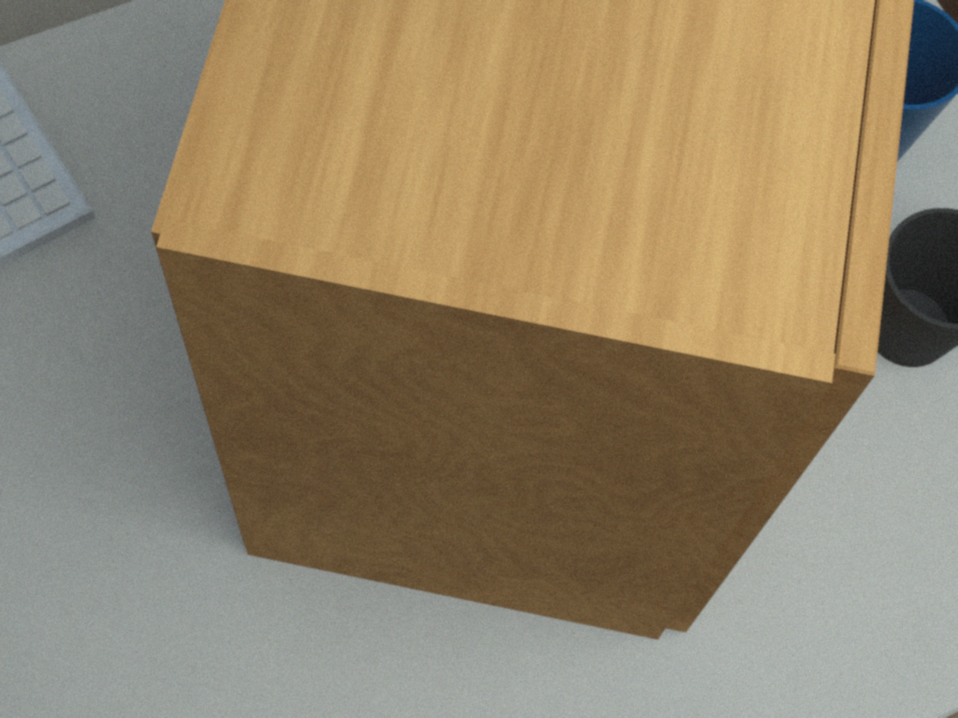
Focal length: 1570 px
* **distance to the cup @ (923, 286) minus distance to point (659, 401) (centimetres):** 38.9
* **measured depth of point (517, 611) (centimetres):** 88.3
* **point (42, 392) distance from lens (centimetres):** 92.1
